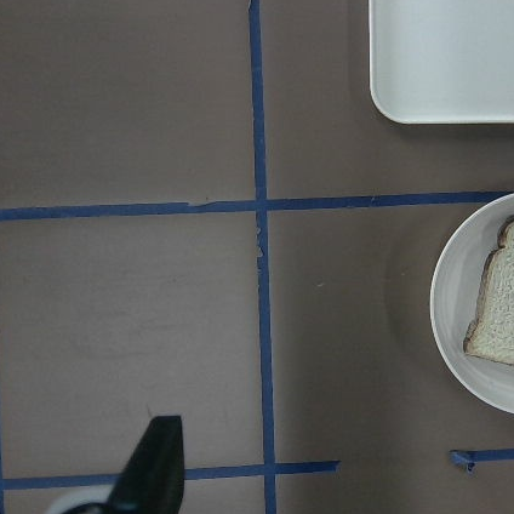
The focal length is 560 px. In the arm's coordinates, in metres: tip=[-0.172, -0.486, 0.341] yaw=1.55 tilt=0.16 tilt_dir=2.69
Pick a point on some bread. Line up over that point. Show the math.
Bread: at (512, 332)
Going straight down, the gripper lands at: (299, 304)
Offset right in the picture: about 0.184 m
Offset up in the picture: about -0.027 m
Picture right, in the arm's axes = (cos(yaw), sin(yaw)) = (cos(1.55), sin(1.55)) = (0.021, 1.000)
Picture up, in the arm's axes = (-sin(yaw), cos(yaw)) = (-1.000, 0.021)
Move = offset right * picture right + offset up * picture up = 0.184 * (0.021, 1.000) + (-0.027) * (-1.000, 0.021) = (0.031, 0.183) m
New position = tip + move = (-0.172, -0.486) + (0.031, 0.183) = (-0.141, -0.303) m
Distance to move = sqrt(0.031^2 + 0.183^2) = 0.186 m
Lined up before moving (within 0.02 m)? 0.186 >= 0.02, so no
